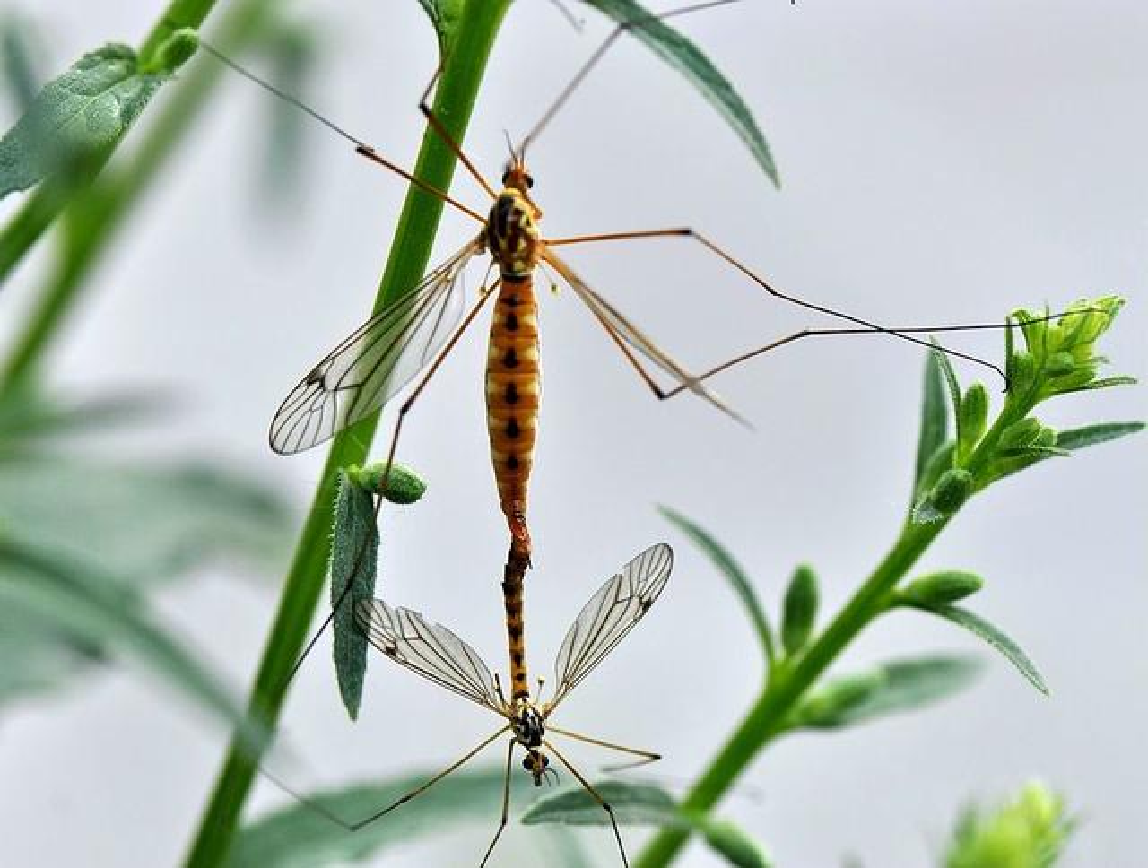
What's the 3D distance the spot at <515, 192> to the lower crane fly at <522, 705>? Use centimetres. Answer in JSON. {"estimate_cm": 2.7}
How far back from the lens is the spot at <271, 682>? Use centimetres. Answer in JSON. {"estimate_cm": 14.4}
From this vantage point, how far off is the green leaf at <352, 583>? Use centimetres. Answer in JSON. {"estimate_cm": 13.5}
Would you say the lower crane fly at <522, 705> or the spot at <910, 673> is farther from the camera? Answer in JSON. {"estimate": "spot at <910, 673>"}
